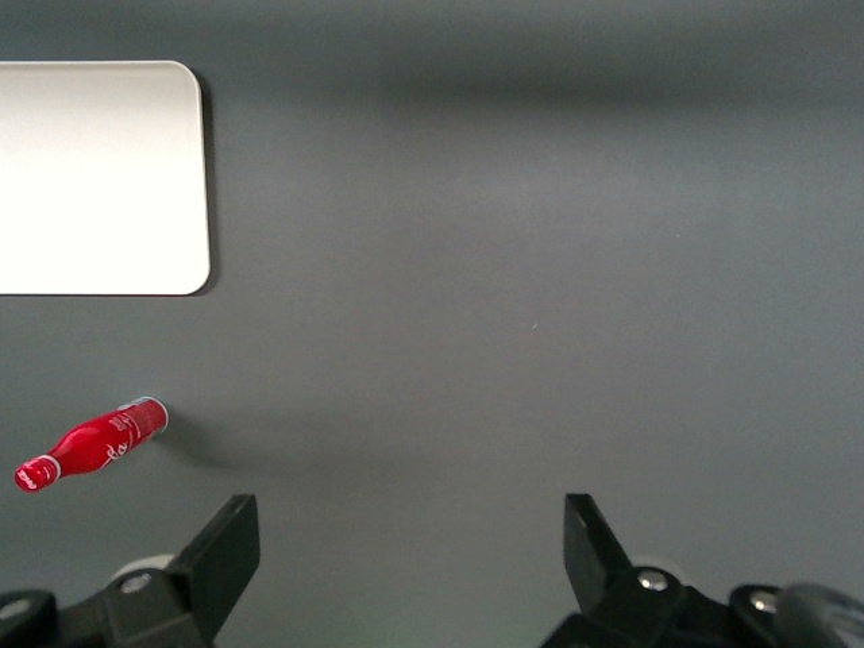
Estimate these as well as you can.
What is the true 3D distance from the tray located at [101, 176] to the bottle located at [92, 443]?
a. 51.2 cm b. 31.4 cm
b
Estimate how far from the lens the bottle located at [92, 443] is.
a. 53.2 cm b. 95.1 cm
a
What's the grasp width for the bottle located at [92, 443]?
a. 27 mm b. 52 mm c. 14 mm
b
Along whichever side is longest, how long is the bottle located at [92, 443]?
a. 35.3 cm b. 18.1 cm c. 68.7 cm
b
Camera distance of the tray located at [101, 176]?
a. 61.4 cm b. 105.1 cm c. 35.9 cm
a
